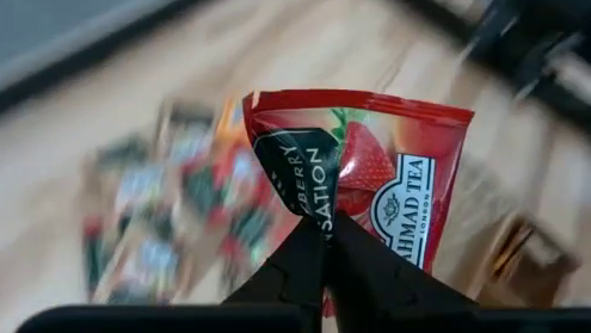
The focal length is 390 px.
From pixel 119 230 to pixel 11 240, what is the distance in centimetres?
7.6

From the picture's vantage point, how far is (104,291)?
29.0cm

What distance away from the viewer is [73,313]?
35 mm

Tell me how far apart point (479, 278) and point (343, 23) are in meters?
0.39

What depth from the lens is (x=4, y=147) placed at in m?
0.32

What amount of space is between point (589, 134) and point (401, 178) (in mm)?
649

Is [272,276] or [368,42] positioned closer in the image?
[272,276]

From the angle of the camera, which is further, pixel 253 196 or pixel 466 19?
pixel 466 19

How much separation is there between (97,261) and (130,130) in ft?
0.42

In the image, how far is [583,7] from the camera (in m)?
0.48

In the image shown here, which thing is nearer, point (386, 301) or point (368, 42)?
point (386, 301)

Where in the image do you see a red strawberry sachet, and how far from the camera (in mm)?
(387, 185), 110 mm

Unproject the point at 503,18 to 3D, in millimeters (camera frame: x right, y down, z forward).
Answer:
(319, -228, 591)

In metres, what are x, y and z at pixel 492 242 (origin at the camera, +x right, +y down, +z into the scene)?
(0.188, 0.073, 0.370)

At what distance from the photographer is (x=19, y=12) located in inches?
55.28

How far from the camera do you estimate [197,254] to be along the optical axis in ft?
1.07

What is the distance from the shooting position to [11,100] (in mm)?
336

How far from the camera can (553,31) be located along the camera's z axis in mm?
530
